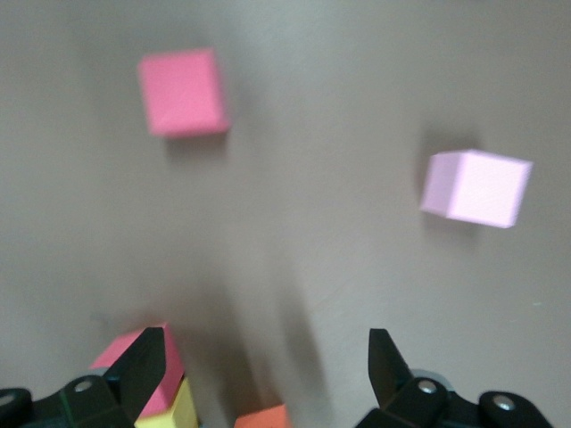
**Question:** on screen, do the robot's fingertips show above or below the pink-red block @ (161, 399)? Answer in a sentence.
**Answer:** In the 2D image, the robot's fingertips are above the pink-red block @ (161, 399).

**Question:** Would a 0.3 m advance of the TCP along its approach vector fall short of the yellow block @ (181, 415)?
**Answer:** No.

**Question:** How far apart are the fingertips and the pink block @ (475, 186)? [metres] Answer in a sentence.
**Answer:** Right now, the pink block @ (475, 186) is 0.247 m from the gripper tips.

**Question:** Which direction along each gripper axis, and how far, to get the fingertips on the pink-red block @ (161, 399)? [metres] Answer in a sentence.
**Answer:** The hand-frame displacement from the fingertips to the pink-red block @ (161, 399) is 0.112 m to the left, 0.127 m down and 0.156 m forward.

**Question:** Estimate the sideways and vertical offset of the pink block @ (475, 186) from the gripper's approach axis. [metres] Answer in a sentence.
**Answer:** The sideways and vertical offset from the gripper's axis to the pink block @ (475, 186) is 0.178 m to the right and 0.077 m up.

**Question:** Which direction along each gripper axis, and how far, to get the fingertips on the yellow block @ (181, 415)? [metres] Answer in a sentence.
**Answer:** In the end effector's frame, the offset from the fingertips to the yellow block @ (181, 415) is 0.101 m to the left, 0.160 m down and 0.180 m forward.

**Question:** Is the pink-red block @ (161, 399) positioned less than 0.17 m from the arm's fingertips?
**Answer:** No.

